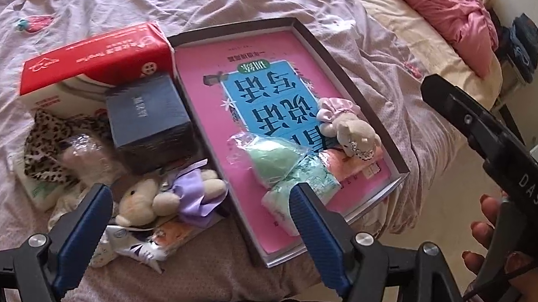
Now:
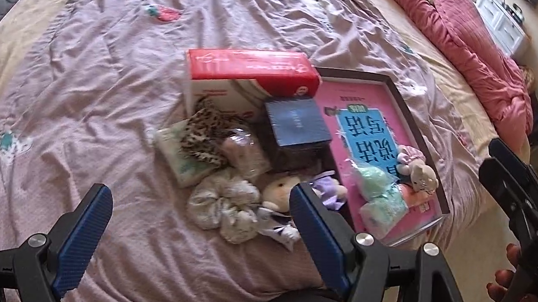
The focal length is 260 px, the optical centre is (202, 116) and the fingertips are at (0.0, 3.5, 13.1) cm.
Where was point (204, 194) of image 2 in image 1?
[57, 216]
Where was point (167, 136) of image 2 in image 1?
[19, 160]
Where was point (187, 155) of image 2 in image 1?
[32, 178]
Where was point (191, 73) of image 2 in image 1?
[20, 89]
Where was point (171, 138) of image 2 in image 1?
[21, 161]
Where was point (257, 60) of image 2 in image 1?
[92, 49]
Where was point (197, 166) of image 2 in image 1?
[46, 187]
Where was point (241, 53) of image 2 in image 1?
[78, 46]
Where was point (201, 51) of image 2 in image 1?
[36, 59]
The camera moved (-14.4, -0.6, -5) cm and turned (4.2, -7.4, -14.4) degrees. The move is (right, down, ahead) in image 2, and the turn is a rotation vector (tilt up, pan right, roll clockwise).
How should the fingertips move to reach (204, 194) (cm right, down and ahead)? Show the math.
Same point in image 1: (57, 216)
Lens distortion: too large to triangulate
Depth: about 28.4 cm
Right of the camera: about 0.1 cm
Down from the camera: about 8.8 cm
Offset = (right, down, depth) - fingertips = (0.1, 8.8, 28.4) - (0.0, 3.5, 13.1) = (0.1, 5.3, 15.3) cm
Between the fingers? no
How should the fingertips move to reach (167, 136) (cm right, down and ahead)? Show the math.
Same point in image 1: (19, 160)
Lens distortion: too large to triangulate
Depth: about 32.0 cm
Right of the camera = (x - centre x) * depth / focal length = (167 - 202) * 32.0 / 260 = -4.3 cm
Down from the camera = (y - centre y) * depth / focal length = (136 - 116) * 32.0 / 260 = 2.5 cm
Offset = (right, down, depth) - fingertips = (-4.3, 2.5, 32.0) - (0.0, 3.5, 13.1) = (-4.3, -1.0, 18.9) cm
Between the fingers? no
